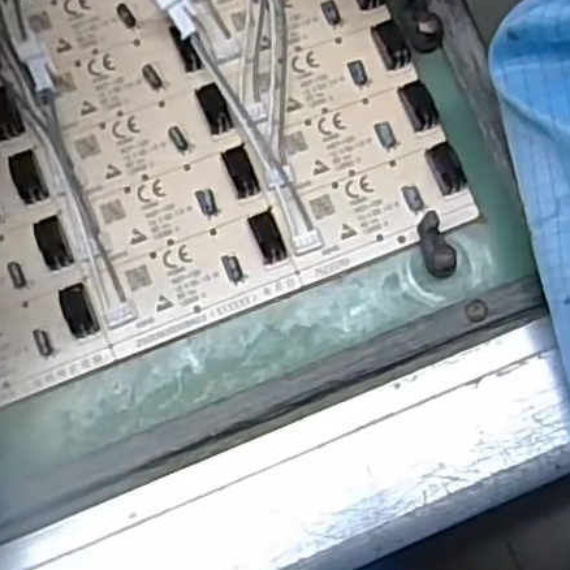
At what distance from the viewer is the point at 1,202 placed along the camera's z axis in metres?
0.275

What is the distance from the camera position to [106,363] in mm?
265

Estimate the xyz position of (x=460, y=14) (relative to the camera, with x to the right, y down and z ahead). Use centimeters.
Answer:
(6.0, -9.2, 27.7)

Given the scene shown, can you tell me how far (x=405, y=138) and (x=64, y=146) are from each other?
115 millimetres

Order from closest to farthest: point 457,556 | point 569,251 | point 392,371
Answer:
point 569,251 → point 392,371 → point 457,556

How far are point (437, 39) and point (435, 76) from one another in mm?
12

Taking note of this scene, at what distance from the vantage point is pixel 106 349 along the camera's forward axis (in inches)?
10.44

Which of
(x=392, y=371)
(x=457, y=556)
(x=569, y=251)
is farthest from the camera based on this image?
(x=457, y=556)

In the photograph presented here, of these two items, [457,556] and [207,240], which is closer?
[207,240]

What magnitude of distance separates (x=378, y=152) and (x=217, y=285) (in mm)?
71

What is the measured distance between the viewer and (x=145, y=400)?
0.861 ft

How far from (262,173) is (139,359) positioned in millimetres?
74

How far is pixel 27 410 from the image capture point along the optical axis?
0.263 m

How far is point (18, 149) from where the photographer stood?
0.279 meters

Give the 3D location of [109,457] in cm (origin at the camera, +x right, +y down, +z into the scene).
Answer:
(-5.4, 5.3, 24.8)

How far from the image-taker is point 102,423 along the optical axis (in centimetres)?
26.1

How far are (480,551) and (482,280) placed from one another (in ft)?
2.665

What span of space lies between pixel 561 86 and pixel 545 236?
1.72 inches

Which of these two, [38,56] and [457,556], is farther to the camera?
[457,556]

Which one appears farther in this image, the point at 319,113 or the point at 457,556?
the point at 457,556

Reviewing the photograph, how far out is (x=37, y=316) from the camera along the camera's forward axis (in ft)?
0.877

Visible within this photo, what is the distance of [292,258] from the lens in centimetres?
27.0

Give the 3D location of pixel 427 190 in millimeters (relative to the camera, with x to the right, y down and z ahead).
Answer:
(49, -32, 275)
